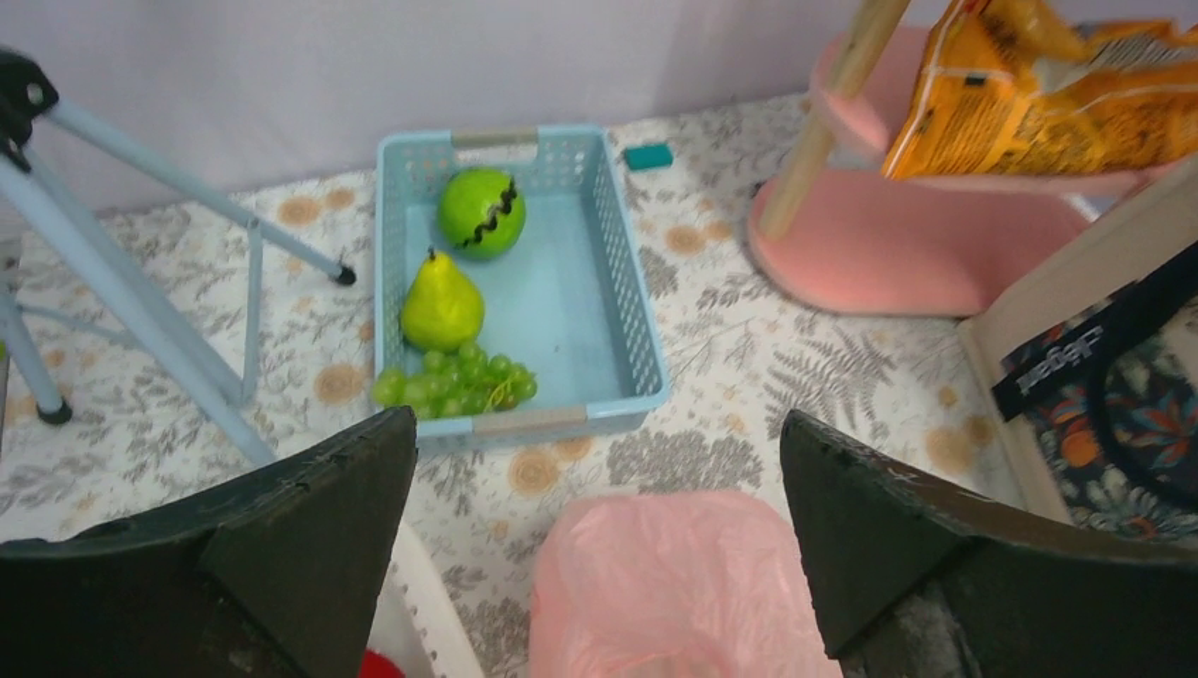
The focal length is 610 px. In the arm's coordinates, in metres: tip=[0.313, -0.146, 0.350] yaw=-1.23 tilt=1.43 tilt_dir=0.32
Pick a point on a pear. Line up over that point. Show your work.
Pear: pixel (442, 311)
Going straight down, the gripper lands at: (551, 617)
Gap right in the image ≈ -0.097 m
Gap up in the image ≈ 0.212 m
Image right, in the arm's axes = (cos(yaw), sin(yaw)) = (cos(-1.23), sin(-1.23)) = (0.334, -0.942)
Image up, in the arm's axes = (-sin(yaw), cos(yaw)) = (0.942, 0.334)
Move = gap right × image right + gap up × image up = -0.097 × (0.334, -0.942) + 0.212 × (0.942, 0.334) = (0.167, 0.162) m
Goal = tip + move = (0.313, -0.146) + (0.167, 0.162) = (0.480, 0.016) m
Length of the move = √(0.167² + 0.162²) = 0.233 m
Lined up already (within 0.02 m)? 0.233 ≥ 0.02, so no
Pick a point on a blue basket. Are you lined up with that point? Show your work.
Blue basket: pixel (571, 325)
Going straight down, the gripper lands at: (551, 617)
Gap right in the image ≈ 0.008 m
Gap up in the image ≈ 0.247 m
Image right, in the arm's axes = (cos(yaw), sin(yaw)) = (cos(-1.23), sin(-1.23)) = (0.334, -0.942)
Image up, in the arm's axes = (-sin(yaw), cos(yaw)) = (0.942, 0.334)
Move = gap right × image right + gap up × image up = 0.008 × (0.334, -0.942) + 0.247 × (0.942, 0.334) = (0.235, 0.075) m
Goal = tip + move = (0.313, -0.146) + (0.235, 0.075) = (0.548, -0.071) m
Length of the move = √(0.235² + 0.075²) = 0.247 m
Lined up (within 0.02 m)? 0.247 ≥ 0.02, so no
